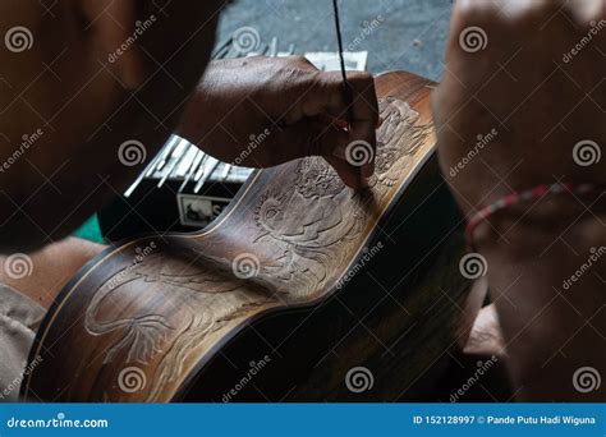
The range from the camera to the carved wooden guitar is 1166 mm.
